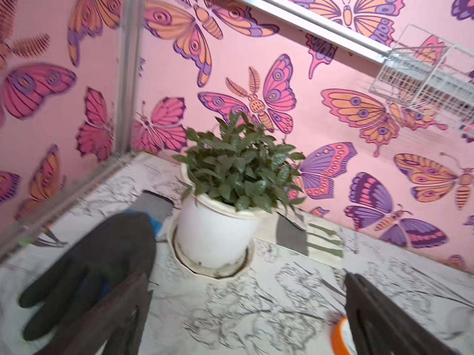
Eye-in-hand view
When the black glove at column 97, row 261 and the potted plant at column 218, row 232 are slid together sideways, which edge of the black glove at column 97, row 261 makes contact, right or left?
Right
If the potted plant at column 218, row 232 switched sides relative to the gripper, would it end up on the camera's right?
Yes
